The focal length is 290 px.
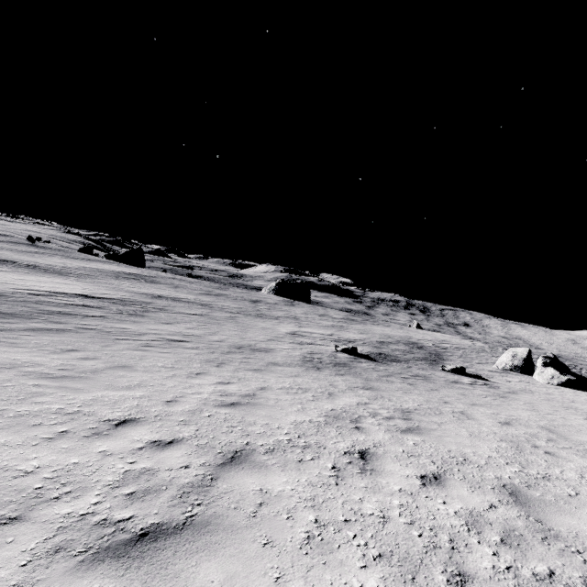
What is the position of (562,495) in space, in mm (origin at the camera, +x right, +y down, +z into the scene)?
(4074, 3060, 4441)

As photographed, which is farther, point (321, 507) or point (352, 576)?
point (321, 507)

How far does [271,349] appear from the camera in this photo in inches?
618

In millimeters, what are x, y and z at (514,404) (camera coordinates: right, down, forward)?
(9019, 4519, 12000)

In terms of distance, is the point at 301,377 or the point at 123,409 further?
the point at 301,377

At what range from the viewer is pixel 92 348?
392 inches

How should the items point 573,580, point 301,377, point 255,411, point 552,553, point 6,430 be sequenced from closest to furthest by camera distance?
1. point 573,580
2. point 552,553
3. point 6,430
4. point 255,411
5. point 301,377

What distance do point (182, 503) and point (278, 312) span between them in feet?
118

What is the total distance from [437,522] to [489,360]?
101ft

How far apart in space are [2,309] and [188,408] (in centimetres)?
1320

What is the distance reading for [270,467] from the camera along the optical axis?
4.21m

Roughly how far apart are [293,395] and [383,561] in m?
5.64

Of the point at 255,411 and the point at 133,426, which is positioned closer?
the point at 133,426

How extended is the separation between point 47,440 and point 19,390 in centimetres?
258

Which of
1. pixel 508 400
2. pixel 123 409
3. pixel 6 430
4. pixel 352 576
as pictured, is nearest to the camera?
pixel 352 576

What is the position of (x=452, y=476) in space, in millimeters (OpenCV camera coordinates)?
(2514, 2891, 4637)

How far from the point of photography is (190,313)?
23.8 metres

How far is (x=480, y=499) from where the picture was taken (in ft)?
13.3

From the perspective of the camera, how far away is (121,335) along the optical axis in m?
12.7

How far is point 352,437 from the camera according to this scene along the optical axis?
5750 millimetres

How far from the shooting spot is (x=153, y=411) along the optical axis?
5.72 metres

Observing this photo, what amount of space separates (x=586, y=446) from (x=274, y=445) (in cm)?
783

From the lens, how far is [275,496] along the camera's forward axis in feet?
11.5
